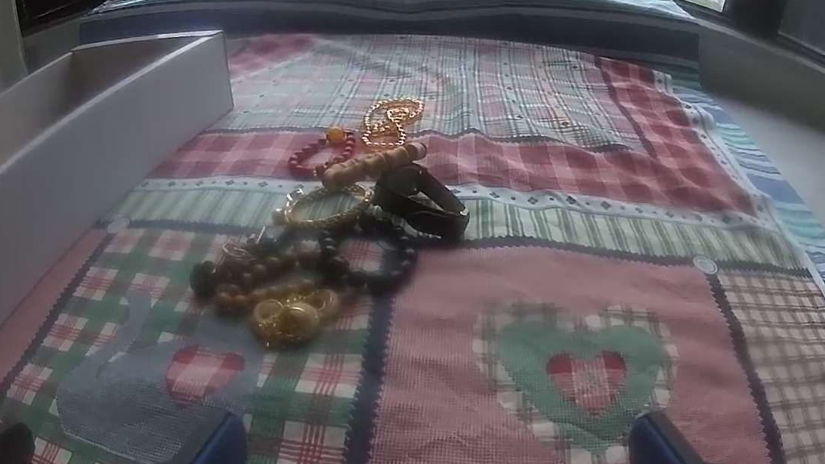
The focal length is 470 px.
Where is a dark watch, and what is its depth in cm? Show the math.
Pixel: (412, 194)
Edge pixels: (381, 175), (466, 226)
Span in pixels = √((466 − 381)² + (226 − 175)²) = 99 px
Physical span ≈ 7.1 cm
Depth = focal length × physical span ÷ span in pixels = 470 × 7.1 ÷ 99 = 33.7 cm
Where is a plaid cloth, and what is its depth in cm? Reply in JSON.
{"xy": [576, 156], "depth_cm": 42.4}
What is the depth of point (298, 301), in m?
0.27
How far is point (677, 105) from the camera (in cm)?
54.3
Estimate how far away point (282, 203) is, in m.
0.35
